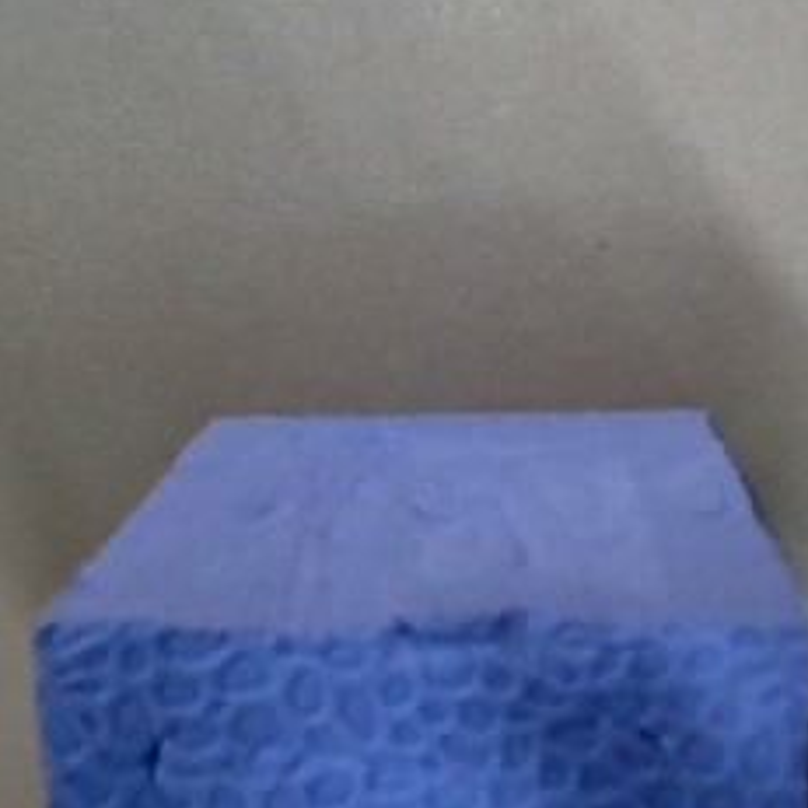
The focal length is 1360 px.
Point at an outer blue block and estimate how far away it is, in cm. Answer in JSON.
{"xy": [424, 704], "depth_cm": 10.1}
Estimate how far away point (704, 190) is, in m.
0.155
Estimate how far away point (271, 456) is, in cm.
14.7
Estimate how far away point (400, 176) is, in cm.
15.7
